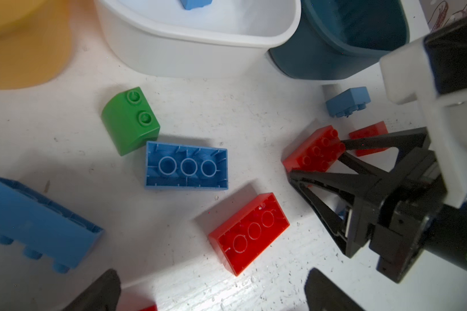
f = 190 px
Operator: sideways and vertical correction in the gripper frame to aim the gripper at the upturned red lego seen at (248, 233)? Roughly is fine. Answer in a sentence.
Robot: It's 0.03 m to the right and 0.03 m down in the gripper's frame.
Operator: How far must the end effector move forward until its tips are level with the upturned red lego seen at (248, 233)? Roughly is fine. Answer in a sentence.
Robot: In the pointing direction, the distance still to close between the jaws and the upturned red lego seen at (248, 233) is 0.06 m.
